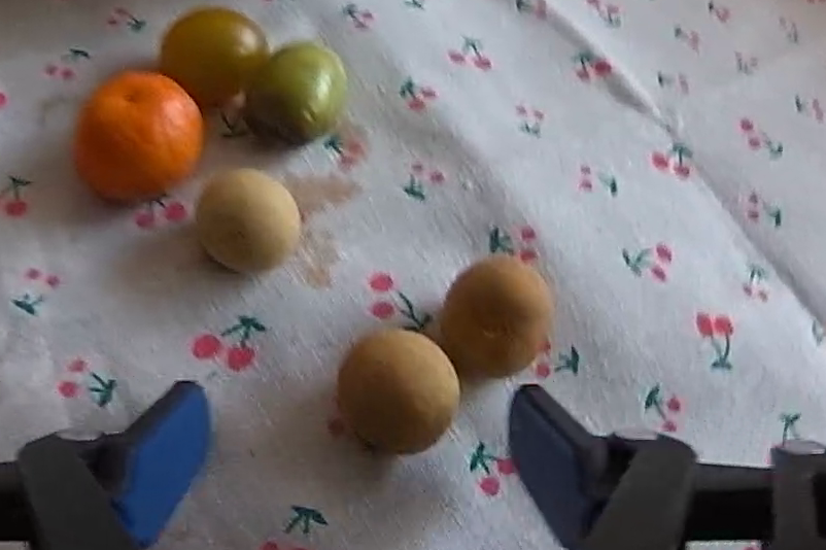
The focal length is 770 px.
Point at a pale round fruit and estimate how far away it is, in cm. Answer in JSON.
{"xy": [249, 218], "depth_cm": 18.0}
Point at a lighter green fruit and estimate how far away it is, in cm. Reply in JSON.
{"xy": [298, 90], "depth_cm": 20.9}
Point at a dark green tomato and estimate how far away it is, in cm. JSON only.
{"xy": [213, 57], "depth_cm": 21.6}
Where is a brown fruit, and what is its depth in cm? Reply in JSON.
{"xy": [399, 391], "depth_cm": 15.1}
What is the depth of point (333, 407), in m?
0.17
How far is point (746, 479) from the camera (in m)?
0.09
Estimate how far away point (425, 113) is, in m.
0.23
